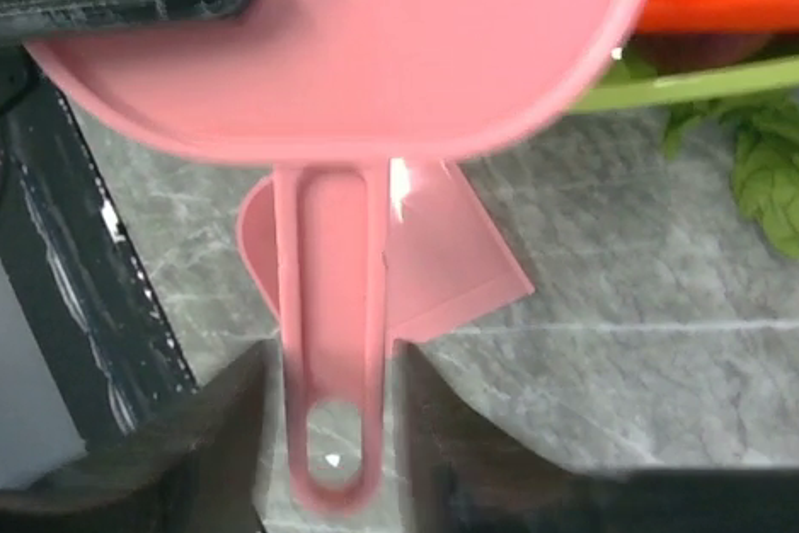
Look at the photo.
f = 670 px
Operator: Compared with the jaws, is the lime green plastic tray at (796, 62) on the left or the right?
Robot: Right, judging by the image.
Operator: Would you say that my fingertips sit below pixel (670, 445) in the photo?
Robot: No.
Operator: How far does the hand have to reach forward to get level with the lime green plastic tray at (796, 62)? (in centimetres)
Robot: 12.7 centimetres along the approach axis.
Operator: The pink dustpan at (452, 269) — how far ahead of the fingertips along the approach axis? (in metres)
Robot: The pink dustpan at (452, 269) is 0.163 metres ahead.
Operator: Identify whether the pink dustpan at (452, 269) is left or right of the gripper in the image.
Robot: The pink dustpan at (452, 269)? right.
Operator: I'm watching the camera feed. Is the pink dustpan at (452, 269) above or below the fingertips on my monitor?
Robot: The pink dustpan at (452, 269) appears above the fingertips in the image.
